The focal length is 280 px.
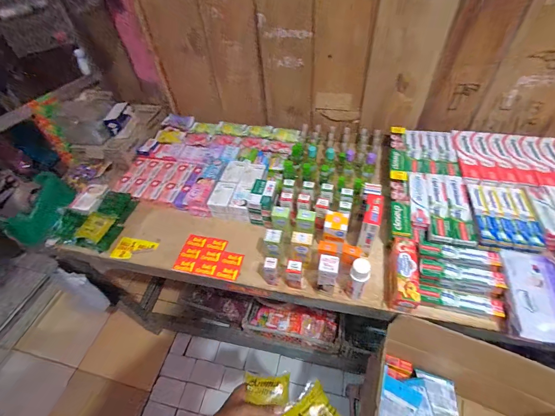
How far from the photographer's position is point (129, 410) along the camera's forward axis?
1.21 meters

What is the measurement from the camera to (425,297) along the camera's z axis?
2.038 ft

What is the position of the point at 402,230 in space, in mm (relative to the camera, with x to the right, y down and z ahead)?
(305, 54, 679)

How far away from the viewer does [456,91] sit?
34.28 inches

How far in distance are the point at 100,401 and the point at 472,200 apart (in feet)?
5.41

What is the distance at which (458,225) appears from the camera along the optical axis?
0.67m

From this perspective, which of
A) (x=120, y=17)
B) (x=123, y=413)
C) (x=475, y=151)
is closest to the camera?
(x=475, y=151)

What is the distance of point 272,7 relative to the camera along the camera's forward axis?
0.86 metres

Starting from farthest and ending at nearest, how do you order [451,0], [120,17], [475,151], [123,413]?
[123,413]
[120,17]
[475,151]
[451,0]

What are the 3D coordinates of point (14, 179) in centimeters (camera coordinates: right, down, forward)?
(-112.6, -12.1, 119.3)

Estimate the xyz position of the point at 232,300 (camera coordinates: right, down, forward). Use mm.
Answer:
(-189, 385, 1163)

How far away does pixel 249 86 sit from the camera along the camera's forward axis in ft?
3.53

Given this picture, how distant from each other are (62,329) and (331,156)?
1545 mm

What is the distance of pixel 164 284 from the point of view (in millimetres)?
1448

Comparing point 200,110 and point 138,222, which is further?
point 200,110

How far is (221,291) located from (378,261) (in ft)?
2.42

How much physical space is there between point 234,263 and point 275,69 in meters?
0.70

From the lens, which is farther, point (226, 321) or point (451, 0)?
point (226, 321)

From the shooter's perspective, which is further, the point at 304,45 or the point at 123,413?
the point at 123,413

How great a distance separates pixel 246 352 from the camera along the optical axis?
1.32 meters

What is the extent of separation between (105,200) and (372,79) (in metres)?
0.90

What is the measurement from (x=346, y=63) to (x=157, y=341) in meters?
1.43

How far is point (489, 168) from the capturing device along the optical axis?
0.79 metres
